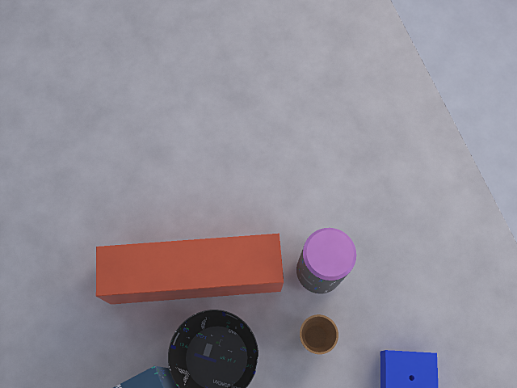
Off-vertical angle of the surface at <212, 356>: 90°
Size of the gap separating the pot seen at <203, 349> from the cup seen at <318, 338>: 5.7 cm
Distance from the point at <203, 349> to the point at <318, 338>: 15.8 cm
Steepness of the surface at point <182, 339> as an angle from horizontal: 77°
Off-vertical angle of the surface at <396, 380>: 90°
